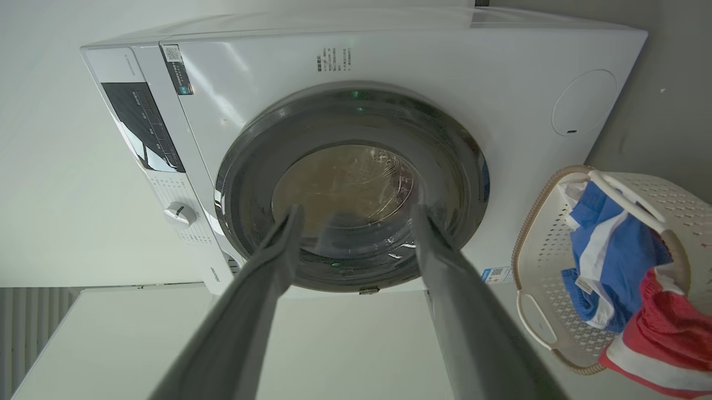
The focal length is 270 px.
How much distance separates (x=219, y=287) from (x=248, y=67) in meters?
0.544

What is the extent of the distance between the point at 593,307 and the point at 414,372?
1003 millimetres

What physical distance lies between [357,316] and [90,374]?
4.034 feet

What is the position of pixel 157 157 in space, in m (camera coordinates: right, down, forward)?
(-0.330, -0.068, 0.458)

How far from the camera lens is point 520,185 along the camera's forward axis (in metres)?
0.531

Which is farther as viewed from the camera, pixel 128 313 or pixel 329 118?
pixel 128 313

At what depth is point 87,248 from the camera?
135.3 cm

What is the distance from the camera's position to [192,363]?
55mm

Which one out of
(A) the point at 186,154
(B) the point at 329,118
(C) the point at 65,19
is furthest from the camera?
(C) the point at 65,19

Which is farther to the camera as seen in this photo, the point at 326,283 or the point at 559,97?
the point at 326,283

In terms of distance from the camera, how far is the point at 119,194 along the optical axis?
1.172m

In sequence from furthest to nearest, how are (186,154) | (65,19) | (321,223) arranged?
(65,19)
(321,223)
(186,154)

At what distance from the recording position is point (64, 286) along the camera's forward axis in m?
1.528

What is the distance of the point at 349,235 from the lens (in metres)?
0.645

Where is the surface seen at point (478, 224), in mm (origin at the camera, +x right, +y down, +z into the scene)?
(240, 51, 523)

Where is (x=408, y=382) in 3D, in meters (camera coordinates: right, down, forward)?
(0.239, 0.805, 1.177)

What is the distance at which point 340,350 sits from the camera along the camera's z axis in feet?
4.203

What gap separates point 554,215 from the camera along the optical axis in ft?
1.626

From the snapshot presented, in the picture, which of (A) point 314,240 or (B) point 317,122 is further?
(A) point 314,240

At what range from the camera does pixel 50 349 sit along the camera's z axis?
1.236m

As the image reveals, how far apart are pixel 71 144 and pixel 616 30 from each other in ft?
5.285

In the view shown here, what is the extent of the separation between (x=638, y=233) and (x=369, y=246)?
0.464 metres

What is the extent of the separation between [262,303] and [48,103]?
140.8 centimetres
